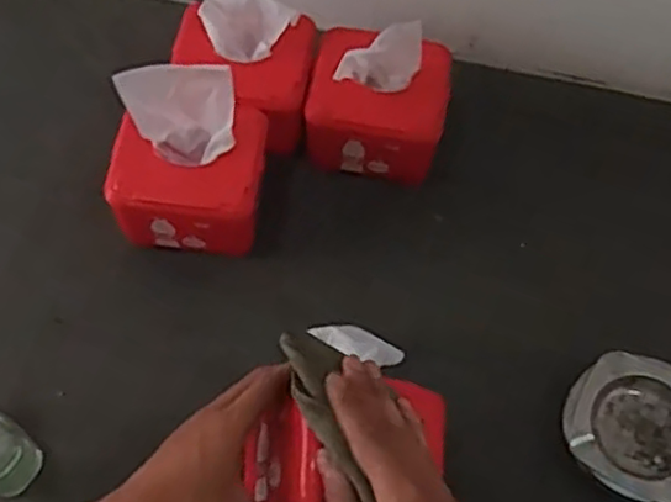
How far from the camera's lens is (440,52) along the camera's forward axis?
0.741 m

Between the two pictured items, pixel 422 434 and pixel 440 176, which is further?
pixel 440 176

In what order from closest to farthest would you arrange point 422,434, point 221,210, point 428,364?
point 422,434, point 221,210, point 428,364

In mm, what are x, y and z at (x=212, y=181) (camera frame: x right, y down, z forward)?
(-105, -59, 674)

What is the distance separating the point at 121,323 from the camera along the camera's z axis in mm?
694

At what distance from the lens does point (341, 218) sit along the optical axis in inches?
30.57

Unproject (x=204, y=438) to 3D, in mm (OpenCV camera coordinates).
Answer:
(-85, 122, 511)

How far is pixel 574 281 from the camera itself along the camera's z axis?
76.2 centimetres

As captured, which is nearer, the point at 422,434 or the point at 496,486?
the point at 422,434

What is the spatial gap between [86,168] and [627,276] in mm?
559

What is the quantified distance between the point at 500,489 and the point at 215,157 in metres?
0.377

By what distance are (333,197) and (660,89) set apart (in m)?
0.389

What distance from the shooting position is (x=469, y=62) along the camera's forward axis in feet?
2.792

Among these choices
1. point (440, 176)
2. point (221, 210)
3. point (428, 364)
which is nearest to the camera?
point (221, 210)

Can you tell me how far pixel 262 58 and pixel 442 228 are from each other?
0.789ft

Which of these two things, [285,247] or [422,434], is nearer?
[422,434]

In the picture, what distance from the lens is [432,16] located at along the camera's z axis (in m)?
0.802

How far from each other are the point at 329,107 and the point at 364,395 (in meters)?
0.309

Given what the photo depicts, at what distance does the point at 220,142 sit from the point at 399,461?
32.8 cm

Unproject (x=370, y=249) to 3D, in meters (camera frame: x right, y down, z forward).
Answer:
(0.034, -0.001, 0.770)

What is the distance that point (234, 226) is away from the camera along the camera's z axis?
691mm

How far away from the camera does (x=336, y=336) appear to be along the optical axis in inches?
25.07

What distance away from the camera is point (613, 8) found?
2.688 ft
